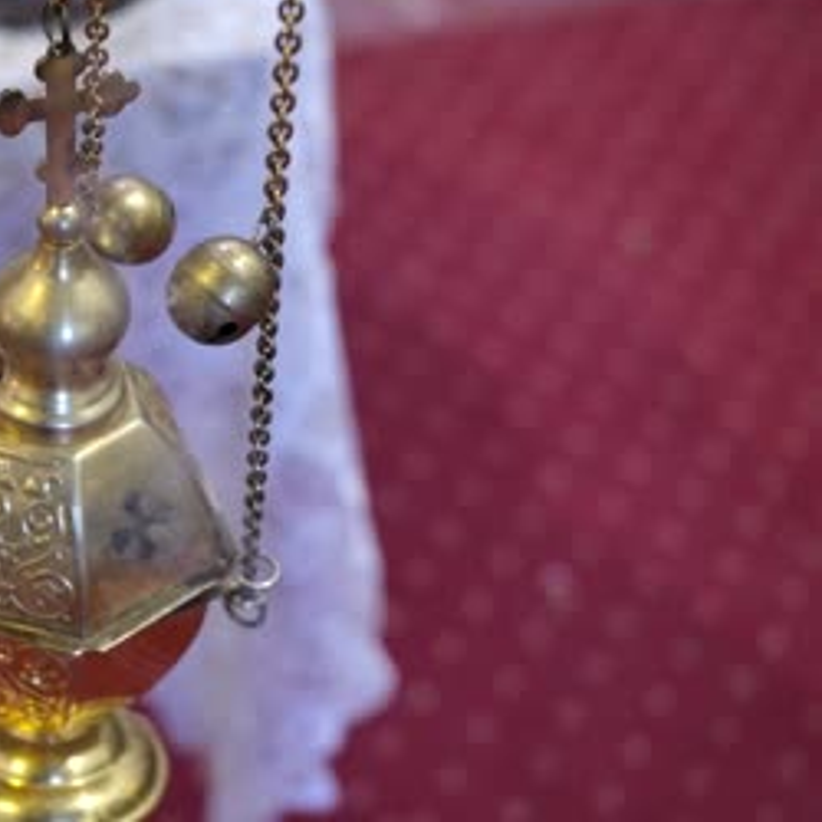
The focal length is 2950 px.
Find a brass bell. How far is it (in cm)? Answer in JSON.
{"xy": [221, 290], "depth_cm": 78.5}
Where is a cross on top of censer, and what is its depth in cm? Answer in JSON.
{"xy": [60, 116], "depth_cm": 78.7}
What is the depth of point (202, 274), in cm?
78.9
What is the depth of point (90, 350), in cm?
79.2
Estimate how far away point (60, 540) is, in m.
0.80
